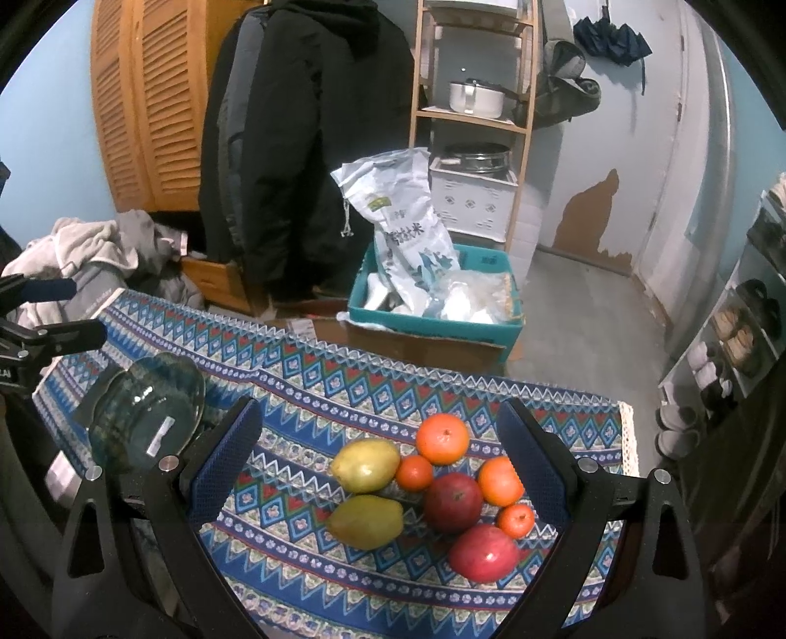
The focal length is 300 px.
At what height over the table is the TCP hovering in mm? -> 258
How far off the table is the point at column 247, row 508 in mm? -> 17
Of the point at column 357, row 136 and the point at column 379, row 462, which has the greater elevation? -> point at column 357, row 136
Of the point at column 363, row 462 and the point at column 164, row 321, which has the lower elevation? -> point at column 164, row 321
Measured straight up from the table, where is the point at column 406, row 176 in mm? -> 141
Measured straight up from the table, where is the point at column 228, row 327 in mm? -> 0
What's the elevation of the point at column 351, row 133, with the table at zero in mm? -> 236
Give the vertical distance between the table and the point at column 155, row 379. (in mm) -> 15
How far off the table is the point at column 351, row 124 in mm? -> 257
